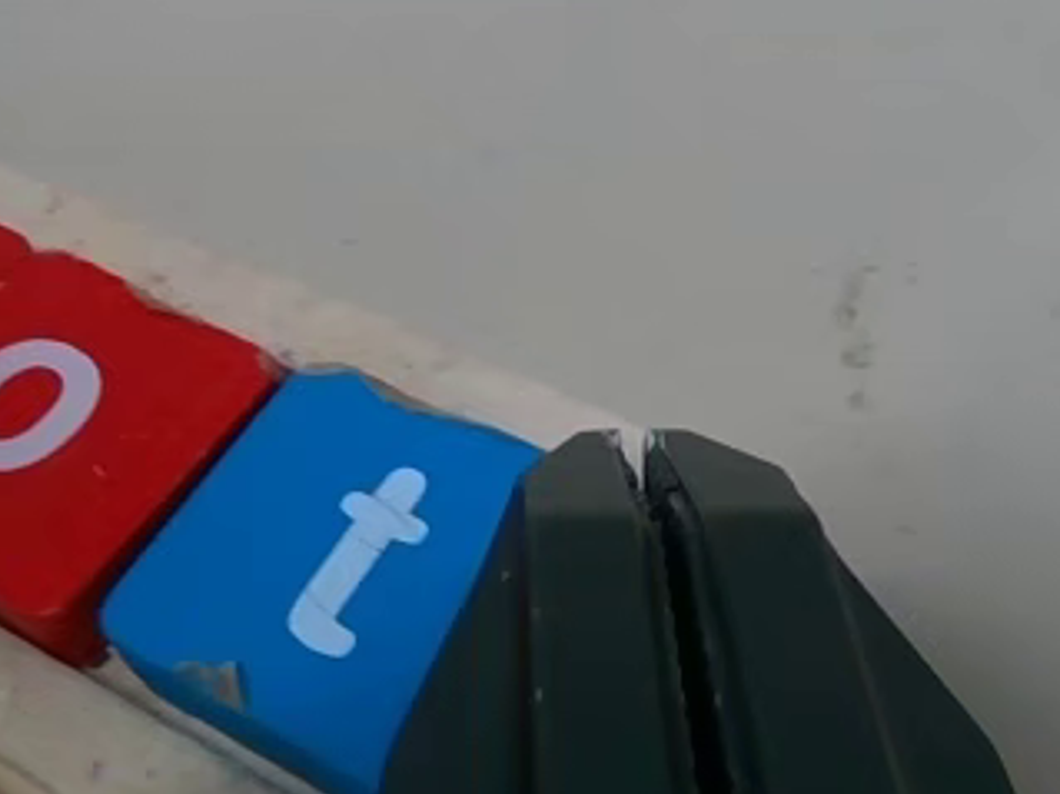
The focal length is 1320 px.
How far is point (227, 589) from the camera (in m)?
0.10
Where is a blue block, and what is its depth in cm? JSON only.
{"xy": [294, 606], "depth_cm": 9.9}
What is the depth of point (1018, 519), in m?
0.10
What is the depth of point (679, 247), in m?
0.13
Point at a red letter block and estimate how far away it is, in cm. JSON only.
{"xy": [48, 423], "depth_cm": 11.1}
